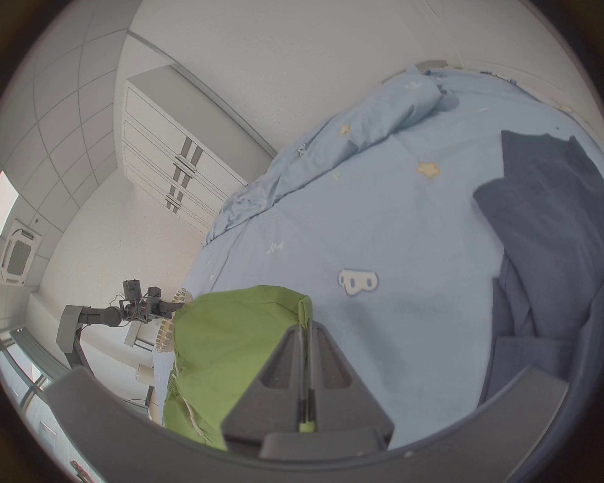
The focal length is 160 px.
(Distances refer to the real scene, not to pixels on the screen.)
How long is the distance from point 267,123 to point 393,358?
1706mm

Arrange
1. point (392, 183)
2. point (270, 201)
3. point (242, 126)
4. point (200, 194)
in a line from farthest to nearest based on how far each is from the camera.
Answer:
point (200, 194), point (242, 126), point (270, 201), point (392, 183)

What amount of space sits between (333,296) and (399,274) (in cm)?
8.3

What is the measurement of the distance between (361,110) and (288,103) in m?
1.113

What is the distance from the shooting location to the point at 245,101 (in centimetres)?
112.2

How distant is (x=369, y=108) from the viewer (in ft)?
1.095

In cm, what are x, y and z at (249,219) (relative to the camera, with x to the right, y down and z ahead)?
(-22.0, -9.8, 67.7)

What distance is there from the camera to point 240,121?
128.3 centimetres

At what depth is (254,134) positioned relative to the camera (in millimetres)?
1378

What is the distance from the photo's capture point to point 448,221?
143 mm

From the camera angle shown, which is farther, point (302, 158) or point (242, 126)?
point (242, 126)

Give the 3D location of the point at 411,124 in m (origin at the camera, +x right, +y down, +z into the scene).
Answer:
(0.259, -0.273, 0.280)

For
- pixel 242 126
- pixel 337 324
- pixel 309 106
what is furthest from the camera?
pixel 242 126

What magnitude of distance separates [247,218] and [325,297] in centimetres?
57.8

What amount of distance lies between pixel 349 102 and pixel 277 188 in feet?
3.494

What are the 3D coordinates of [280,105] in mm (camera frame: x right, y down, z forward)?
(-168, -1150, 1118)

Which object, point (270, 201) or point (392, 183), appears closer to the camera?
point (392, 183)

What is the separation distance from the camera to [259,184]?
2.210ft

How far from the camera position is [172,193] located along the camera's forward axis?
1606mm

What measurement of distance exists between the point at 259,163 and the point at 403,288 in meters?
1.560

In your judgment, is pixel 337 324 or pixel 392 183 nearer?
pixel 337 324

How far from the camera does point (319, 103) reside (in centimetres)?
104.4

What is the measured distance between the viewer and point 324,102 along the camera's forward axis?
1029mm
